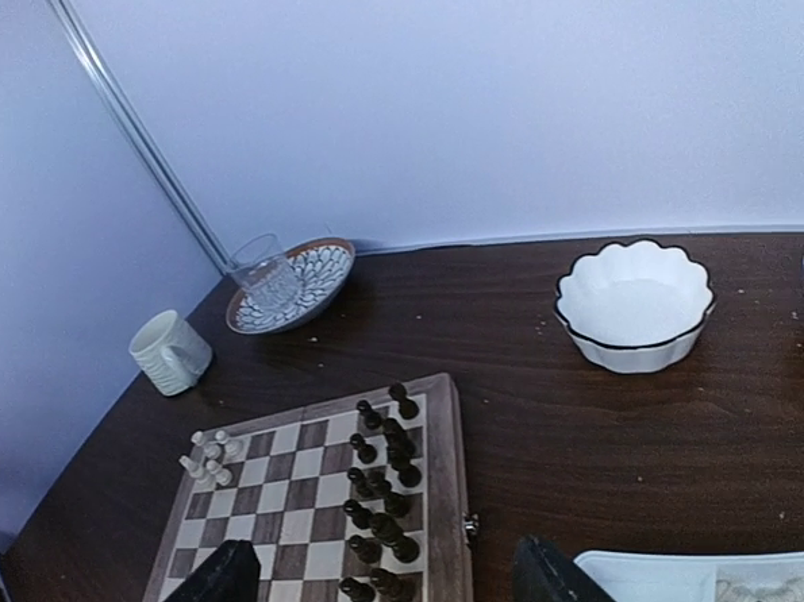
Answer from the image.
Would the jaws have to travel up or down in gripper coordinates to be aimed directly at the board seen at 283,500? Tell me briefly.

Shift down.

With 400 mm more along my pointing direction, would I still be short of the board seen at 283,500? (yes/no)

No

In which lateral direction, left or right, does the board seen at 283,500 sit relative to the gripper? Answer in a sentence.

With respect to the fingers, the board seen at 283,500 is located on the left.

